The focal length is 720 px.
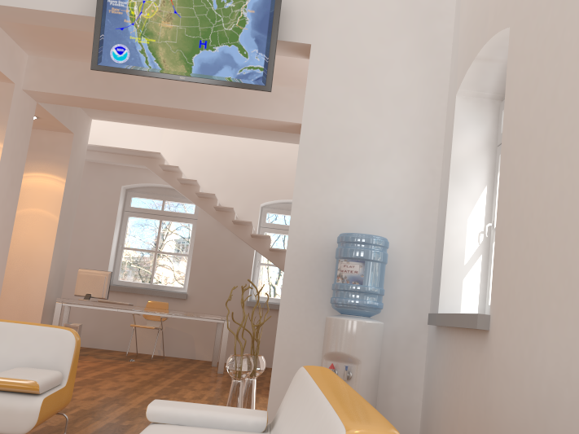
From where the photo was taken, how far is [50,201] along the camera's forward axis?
10.0 metres

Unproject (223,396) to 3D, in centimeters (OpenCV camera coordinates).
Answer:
(-65, 178, 729)

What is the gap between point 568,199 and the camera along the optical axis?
2851 millimetres

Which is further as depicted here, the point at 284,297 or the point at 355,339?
the point at 284,297

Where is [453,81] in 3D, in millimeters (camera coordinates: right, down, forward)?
(1259, -1034, 5441)

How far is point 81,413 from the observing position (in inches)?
214

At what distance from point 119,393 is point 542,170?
15.6ft

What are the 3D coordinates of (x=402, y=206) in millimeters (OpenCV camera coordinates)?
(868, -81, 5501)

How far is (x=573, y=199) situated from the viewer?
2.80 metres

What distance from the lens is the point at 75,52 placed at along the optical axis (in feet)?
25.8

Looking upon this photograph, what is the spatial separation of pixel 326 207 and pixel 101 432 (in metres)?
2.21

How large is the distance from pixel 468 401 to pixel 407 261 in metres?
1.57

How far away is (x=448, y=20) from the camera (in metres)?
5.70

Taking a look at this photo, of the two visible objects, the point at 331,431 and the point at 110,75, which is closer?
the point at 331,431

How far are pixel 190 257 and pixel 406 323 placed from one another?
7.24m

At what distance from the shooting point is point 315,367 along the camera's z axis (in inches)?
130

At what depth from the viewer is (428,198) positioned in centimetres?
551

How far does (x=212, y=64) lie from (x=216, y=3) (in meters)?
0.46

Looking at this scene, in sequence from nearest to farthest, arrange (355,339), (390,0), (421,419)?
1. (355,339)
2. (421,419)
3. (390,0)

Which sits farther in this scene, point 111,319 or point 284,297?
point 111,319

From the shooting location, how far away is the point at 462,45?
17.2 ft

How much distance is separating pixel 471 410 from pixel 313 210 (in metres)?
2.06

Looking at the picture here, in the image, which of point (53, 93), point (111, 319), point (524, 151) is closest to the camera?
point (524, 151)
